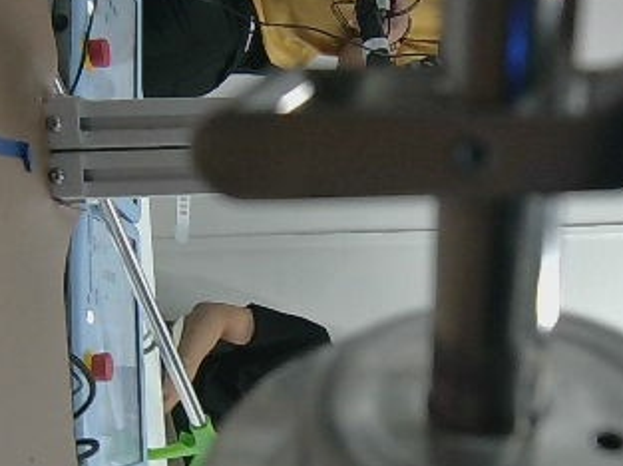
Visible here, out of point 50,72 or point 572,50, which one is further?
point 50,72

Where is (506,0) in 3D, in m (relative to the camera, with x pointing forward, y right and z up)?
(0.111, 0.023, 0.027)

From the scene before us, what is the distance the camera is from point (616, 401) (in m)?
0.13

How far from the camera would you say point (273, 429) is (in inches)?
5.46

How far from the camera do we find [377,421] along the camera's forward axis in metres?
0.13

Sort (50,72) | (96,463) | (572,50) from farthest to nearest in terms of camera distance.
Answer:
(96,463), (50,72), (572,50)

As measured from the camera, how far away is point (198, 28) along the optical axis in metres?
1.54

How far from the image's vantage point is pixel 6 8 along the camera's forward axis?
56.5cm

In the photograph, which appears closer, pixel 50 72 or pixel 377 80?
pixel 377 80

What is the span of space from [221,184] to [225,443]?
43 mm

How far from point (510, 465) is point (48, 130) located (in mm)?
532

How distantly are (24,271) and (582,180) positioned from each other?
50.0cm

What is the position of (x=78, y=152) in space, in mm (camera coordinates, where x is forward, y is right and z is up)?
(603, -147, 50)

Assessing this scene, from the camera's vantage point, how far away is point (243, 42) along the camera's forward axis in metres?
1.62

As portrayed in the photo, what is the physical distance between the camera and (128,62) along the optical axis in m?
1.15

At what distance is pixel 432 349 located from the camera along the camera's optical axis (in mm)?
126

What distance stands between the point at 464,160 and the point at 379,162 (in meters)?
0.01

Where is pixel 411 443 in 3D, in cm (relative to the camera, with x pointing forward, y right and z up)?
(12.2, 1.3, -2.8)

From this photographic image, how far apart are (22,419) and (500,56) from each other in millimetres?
495

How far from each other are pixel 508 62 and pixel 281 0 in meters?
1.54

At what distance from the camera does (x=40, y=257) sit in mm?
591

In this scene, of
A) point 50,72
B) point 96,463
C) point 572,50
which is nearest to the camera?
point 572,50
